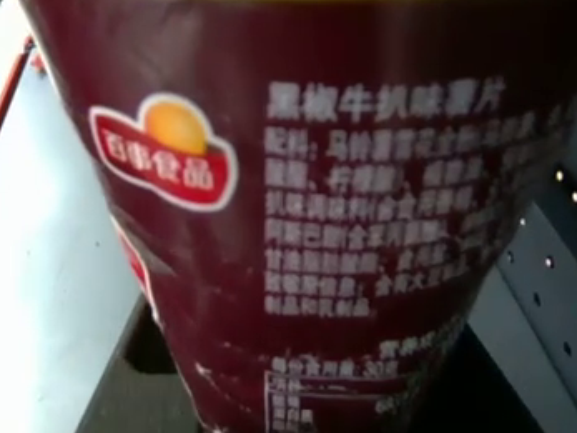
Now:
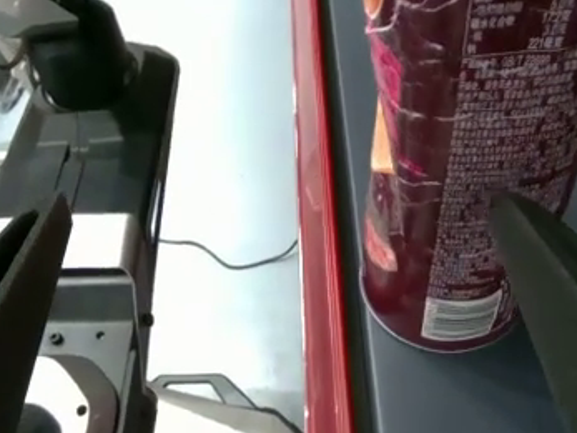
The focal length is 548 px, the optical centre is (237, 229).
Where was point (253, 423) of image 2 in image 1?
out of view
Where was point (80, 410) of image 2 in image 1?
out of view
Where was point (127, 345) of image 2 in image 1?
out of view
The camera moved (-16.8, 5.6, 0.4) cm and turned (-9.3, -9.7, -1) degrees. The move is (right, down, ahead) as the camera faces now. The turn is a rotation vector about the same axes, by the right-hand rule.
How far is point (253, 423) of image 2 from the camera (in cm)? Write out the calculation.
Match in image 1: out of view, so can't triangulate
Depth ≈ 92.8 cm
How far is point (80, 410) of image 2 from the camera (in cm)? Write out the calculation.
Match in image 1: out of view, so can't triangulate
Depth ≈ 35.9 cm
